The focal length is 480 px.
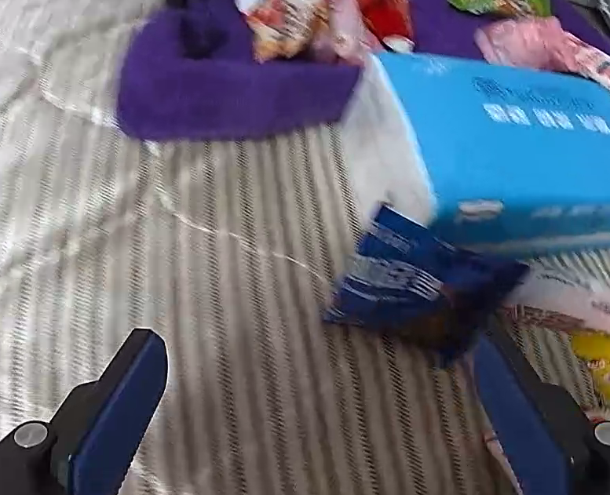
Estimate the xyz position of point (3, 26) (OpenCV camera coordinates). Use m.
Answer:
(-0.199, -0.139, 0.246)

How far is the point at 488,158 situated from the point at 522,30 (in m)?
0.184

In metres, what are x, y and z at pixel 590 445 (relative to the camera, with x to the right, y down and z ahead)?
(0.049, 0.036, 0.068)

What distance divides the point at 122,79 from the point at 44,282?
3.89 inches

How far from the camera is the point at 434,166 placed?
6.42 inches

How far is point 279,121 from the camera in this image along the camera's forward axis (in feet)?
0.725

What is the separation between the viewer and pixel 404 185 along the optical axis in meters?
0.176

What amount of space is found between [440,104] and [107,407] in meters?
0.158

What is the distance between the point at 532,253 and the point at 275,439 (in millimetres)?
143

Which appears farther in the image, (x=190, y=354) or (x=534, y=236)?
(x=534, y=236)

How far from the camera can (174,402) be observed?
0.160 meters

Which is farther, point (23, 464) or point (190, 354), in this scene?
point (190, 354)

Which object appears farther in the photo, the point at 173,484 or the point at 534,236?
the point at 534,236

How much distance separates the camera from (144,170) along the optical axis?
8.22 inches

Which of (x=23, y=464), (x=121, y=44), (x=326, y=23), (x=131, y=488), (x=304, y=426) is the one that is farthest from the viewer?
(x=121, y=44)

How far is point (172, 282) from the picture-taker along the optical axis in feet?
0.604

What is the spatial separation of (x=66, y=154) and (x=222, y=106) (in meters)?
0.079

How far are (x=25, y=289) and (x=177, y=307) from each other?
0.063 m

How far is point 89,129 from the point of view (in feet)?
0.705

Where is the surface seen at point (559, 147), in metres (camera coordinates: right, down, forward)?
(0.108, -0.041, 0.181)

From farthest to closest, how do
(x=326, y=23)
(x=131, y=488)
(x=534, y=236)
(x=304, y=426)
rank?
(x=326, y=23)
(x=534, y=236)
(x=304, y=426)
(x=131, y=488)

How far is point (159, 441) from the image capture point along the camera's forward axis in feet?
0.499

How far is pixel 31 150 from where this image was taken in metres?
0.203
